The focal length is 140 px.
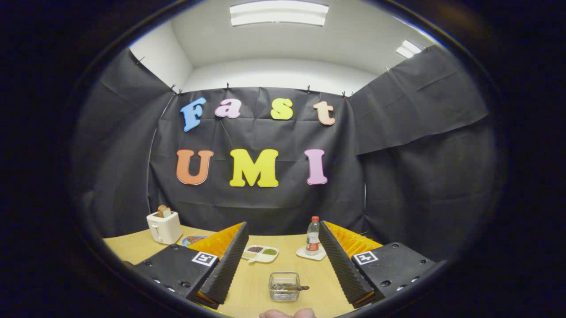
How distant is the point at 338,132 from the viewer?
3.896ft

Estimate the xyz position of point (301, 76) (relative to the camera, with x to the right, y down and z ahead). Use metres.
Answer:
(0.252, -1.661, 2.003)

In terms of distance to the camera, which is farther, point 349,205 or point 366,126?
point 366,126

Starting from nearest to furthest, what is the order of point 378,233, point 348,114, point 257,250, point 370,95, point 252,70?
point 257,250 → point 378,233 → point 370,95 → point 348,114 → point 252,70

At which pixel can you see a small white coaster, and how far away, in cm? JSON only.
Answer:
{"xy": [302, 254], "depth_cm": 50.9}

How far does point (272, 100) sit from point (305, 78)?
1317 mm

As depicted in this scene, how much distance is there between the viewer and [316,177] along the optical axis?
3.464 feet

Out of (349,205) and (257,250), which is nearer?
(257,250)

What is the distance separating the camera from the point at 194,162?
945 mm

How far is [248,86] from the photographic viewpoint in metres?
1.296

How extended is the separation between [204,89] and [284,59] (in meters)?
1.950

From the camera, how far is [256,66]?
2015 mm

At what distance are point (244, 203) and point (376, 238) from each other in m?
1.085

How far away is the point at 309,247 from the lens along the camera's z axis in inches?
19.83

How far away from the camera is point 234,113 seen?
43.73 inches

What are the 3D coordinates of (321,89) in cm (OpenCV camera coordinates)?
(40.6, -96.5, 143.6)

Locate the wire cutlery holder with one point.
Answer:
(284, 286)

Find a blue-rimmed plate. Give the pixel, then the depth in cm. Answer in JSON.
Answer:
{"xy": [189, 239], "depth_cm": 48.0}

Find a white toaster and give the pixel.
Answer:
[163, 227]

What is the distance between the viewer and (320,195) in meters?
1.041

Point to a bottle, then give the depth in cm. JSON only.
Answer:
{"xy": [312, 236], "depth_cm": 51.3}

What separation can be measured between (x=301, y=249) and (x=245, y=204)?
548 millimetres
